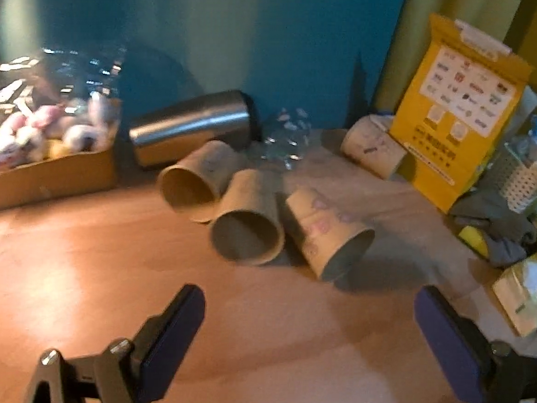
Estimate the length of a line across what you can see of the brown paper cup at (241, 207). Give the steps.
Real size ≈ 9.6 cm
Opposite edges: (236, 173), (252, 264)
Size in pixels = √((252 - 236)² + (264 - 173)²) = 92 px
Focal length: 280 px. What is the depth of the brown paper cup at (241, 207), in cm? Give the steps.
Depth = focal length · real size / size in pixels = 280 · 9.6 / 92 = 29.2 cm
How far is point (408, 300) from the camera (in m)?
0.291
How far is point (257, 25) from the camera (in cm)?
31.8
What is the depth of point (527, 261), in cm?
26.8
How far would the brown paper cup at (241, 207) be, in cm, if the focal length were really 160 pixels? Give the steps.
Depth = focal length · real size / size in pixels = 160 · 9.6 / 92 = 16.7 cm
